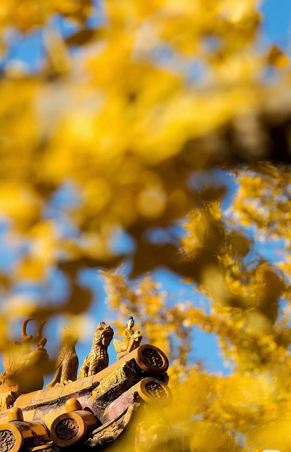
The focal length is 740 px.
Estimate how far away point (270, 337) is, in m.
2.254
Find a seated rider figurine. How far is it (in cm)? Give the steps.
Position in the image: (127, 340)
Opposite edges: (117, 360), (132, 317)
Size in pixels = sqrt((132 - 117)**2 + (360 - 317)**2) = 46 px
Physical size ~ 22.8 cm
Depth = focal length * physical size / size in pixels = 740 * 22.8 / 46 = 366.8 cm
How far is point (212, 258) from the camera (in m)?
2.158
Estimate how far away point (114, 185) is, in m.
2.038
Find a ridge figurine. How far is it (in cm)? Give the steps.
Position in the image: (66, 360)
Opposite edges: (62, 385), (71, 328)
Size in pixels = sqrt((71 - 62)**2 + (385 - 328)**2) = 58 px
Physical size ~ 31.6 cm
Depth = focal length * physical size / size in pixels = 740 * 31.6 / 58 = 403.2 cm
